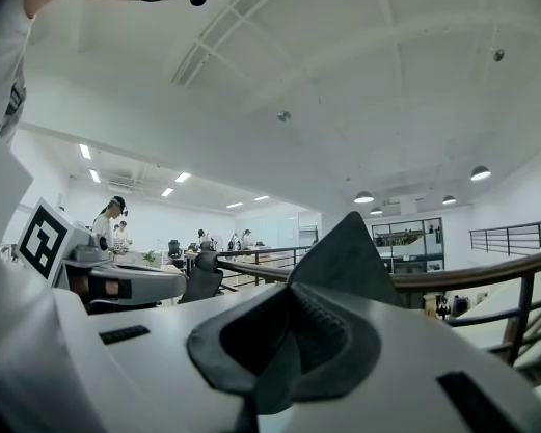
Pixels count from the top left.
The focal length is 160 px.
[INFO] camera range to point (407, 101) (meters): 1.73
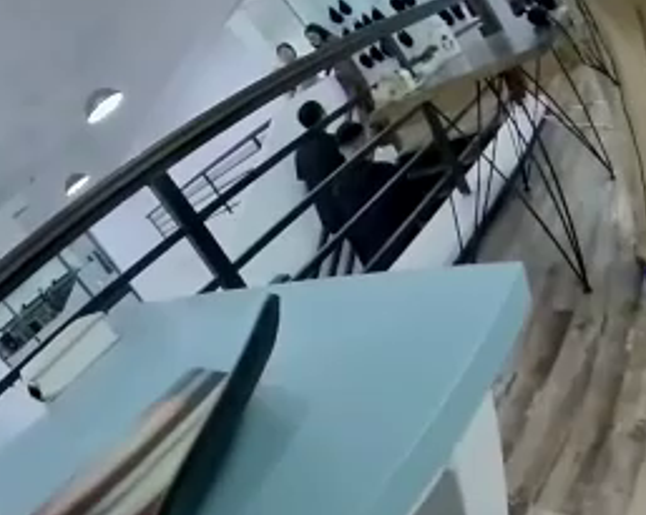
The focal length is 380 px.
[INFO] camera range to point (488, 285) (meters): 0.20
